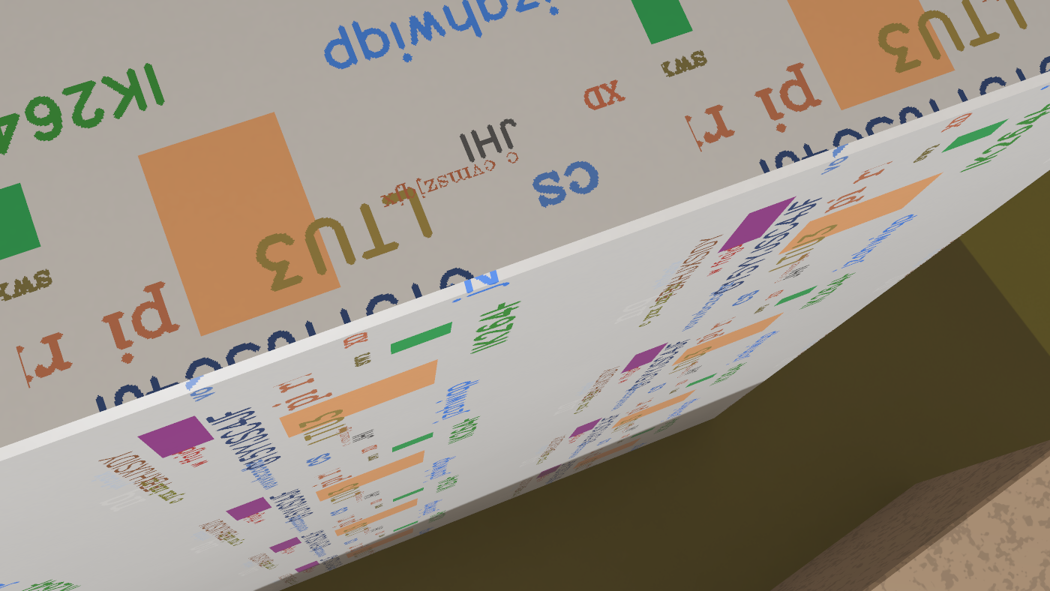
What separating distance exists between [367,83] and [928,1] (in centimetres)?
5.2

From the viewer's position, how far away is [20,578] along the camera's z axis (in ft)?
0.496

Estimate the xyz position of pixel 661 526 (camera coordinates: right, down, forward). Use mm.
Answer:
(36, 60, 328)

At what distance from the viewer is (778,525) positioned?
331 mm

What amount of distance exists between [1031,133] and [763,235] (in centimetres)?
3.2

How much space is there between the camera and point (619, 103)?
0.362 feet

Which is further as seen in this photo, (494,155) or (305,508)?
(305,508)

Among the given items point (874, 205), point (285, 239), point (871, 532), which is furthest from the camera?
point (871, 532)

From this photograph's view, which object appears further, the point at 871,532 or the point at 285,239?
the point at 871,532

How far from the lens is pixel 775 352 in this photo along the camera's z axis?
0.243 meters

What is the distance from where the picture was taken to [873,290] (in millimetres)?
211

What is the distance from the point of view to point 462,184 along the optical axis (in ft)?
0.351

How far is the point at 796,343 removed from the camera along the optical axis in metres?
0.242

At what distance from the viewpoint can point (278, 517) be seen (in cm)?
18.8

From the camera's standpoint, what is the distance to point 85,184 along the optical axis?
0.340ft

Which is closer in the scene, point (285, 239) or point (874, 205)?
point (285, 239)

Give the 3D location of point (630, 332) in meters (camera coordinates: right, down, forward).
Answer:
(0.013, 0.005, 0.156)

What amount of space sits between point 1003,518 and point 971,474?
4.2cm

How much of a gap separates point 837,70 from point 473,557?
0.229 metres

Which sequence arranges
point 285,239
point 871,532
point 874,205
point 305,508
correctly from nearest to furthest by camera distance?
point 285,239, point 874,205, point 305,508, point 871,532

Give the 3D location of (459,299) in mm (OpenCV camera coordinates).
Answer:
(-6, 0, 106)

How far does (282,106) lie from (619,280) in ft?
0.123

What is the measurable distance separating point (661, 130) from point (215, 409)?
0.046 metres
